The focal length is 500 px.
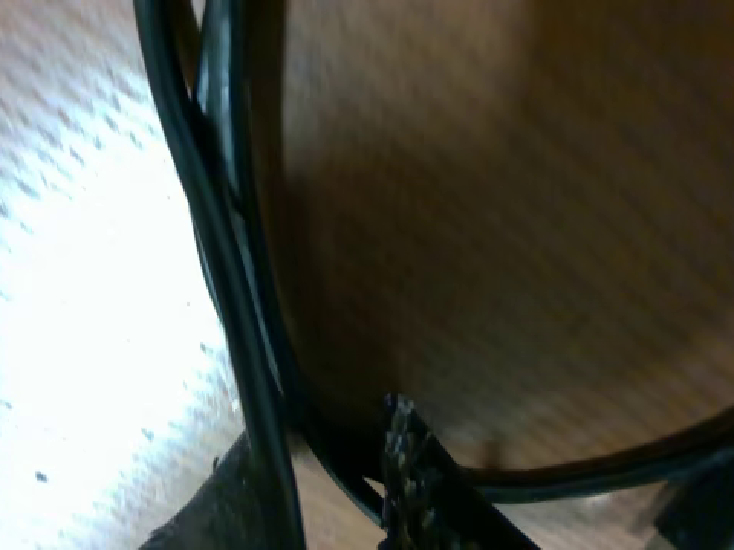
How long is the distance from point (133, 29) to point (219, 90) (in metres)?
0.015

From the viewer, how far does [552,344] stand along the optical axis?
0.089 m

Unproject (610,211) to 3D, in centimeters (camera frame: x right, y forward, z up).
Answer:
(3.8, 8.1, 1.0)

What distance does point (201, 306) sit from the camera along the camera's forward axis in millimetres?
83

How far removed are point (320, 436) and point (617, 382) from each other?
54mm

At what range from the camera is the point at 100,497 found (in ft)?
0.331

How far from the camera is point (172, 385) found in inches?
3.53

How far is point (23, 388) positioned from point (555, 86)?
0.343 ft

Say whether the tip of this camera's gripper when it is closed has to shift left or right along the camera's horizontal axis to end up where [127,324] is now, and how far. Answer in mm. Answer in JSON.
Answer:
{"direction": "left", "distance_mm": 33}

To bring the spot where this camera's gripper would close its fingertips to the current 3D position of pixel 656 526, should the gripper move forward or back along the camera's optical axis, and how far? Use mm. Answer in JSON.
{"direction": "forward", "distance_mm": 19}

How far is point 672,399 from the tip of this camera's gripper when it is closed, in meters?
0.066

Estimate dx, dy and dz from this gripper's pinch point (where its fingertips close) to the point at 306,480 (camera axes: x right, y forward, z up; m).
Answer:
(-0.003, 0.004, -0.007)

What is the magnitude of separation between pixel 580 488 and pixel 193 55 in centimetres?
10.2

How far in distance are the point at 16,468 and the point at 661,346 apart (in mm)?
127

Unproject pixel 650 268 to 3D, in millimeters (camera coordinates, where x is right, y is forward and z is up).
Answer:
(47, 86, 1)

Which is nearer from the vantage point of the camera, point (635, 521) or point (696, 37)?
point (696, 37)

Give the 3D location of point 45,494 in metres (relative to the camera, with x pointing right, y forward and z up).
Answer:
(-0.069, 0.100, -0.047)

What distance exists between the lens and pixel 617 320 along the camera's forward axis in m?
0.088

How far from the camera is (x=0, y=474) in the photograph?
96mm

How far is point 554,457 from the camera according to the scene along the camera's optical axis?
0.326ft

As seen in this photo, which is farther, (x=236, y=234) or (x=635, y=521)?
(x=635, y=521)

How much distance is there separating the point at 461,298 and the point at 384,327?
0.014m

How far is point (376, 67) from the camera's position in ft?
0.220

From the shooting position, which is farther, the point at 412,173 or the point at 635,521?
the point at 635,521

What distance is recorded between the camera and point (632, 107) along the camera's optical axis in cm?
7.5
